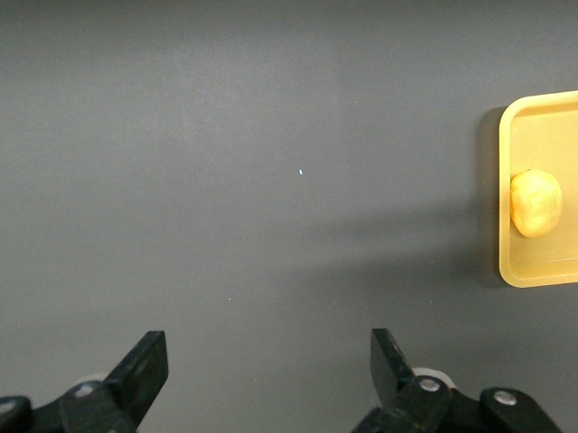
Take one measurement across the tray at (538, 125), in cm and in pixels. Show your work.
Actual span ~ 26.6 cm
Edges: (538, 96), (538, 285)
Span in pixels = 285 - 96 = 189 px
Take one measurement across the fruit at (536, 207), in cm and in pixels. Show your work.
Actual span ~ 9.0 cm
Edges: (536, 170), (536, 236)
Span in pixels = 236 - 170 = 66 px
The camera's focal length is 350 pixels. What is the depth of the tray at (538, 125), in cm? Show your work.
Distance = focal length * actual span / span in pixels = 350 * 26.6 / 189 = 49.3 cm
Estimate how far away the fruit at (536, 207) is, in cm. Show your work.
Distance = focal length * actual span / span in pixels = 350 * 9.0 / 66 = 47.7 cm
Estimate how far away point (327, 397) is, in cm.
56.5
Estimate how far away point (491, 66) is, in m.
0.47
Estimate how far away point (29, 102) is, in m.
0.48
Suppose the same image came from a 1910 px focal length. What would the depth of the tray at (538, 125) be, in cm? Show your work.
Distance = focal length * actual span / span in pixels = 1910 * 26.6 / 189 = 268.8 cm
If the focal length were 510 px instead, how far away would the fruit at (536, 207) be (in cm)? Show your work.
Distance = focal length * actual span / span in pixels = 510 * 9.0 / 66 = 69.5 cm
